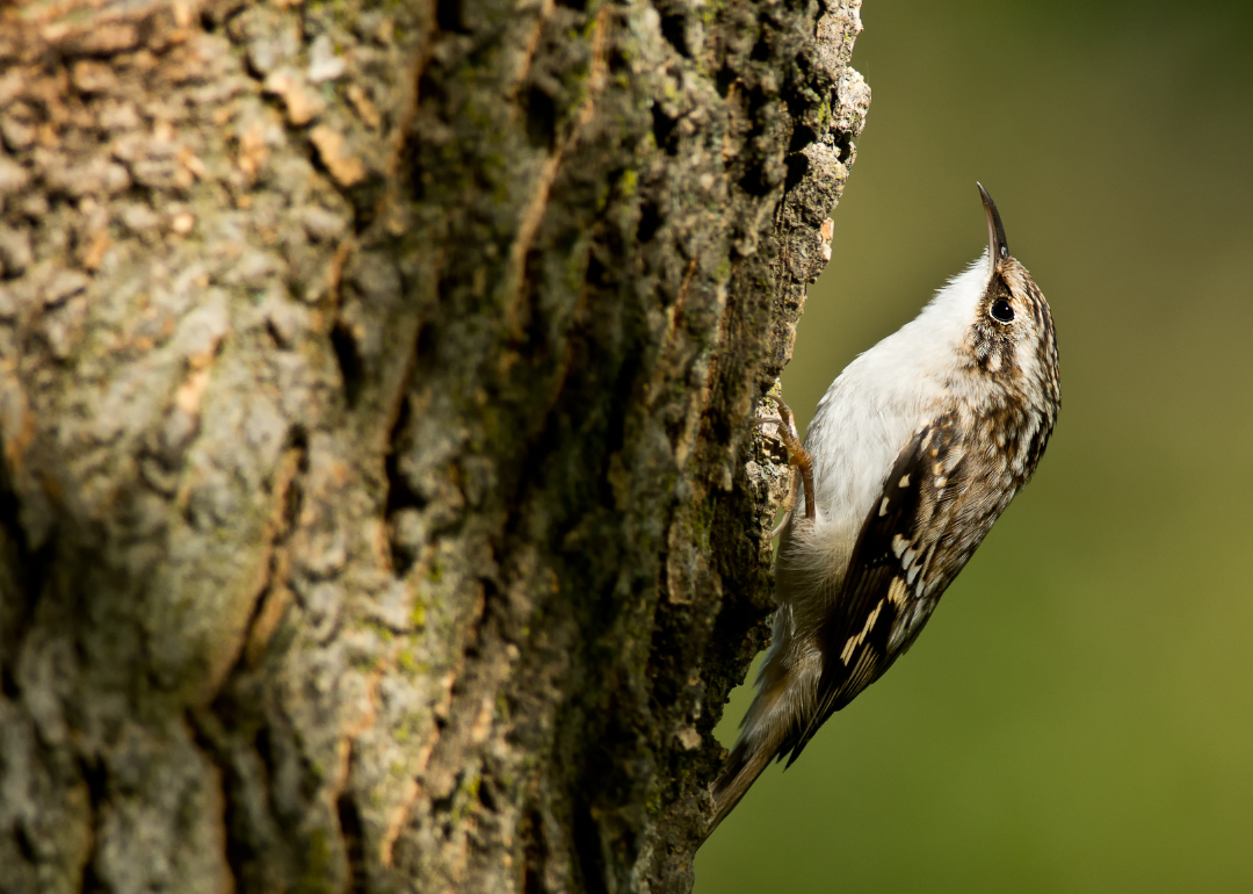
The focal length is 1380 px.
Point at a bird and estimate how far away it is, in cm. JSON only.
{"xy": [896, 495], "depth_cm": 22.5}
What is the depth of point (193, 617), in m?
0.124
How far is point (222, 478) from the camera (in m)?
0.124
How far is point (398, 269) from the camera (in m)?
0.129
